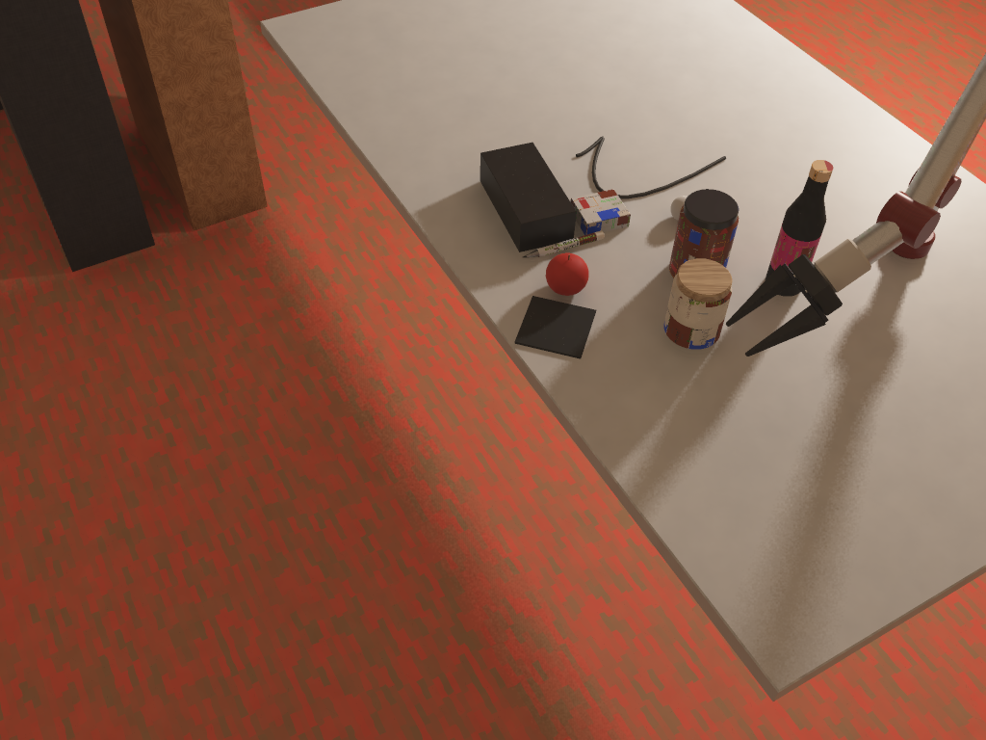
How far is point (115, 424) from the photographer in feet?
8.100

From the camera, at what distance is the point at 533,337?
1510 mm

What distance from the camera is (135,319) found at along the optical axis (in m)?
2.701

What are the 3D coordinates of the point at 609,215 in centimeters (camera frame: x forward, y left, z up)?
(166.1, -19.2, 25.5)

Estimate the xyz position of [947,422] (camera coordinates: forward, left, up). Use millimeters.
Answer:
(1424, -645, -74)

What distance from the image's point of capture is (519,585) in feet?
7.222

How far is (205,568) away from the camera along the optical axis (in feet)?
7.260

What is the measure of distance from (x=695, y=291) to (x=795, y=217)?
0.204m

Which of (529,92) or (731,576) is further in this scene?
(529,92)

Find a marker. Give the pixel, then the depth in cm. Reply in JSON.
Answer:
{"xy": [566, 245], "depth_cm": 163.6}

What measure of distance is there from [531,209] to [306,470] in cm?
104.9

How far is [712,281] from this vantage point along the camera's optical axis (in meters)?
1.437

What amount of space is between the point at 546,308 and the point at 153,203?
1.874 metres

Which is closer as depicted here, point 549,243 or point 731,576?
point 731,576

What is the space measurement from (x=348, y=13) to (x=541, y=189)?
75.5cm

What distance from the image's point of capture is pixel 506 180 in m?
1.662

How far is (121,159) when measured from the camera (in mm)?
2651

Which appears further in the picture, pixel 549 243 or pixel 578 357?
pixel 549 243
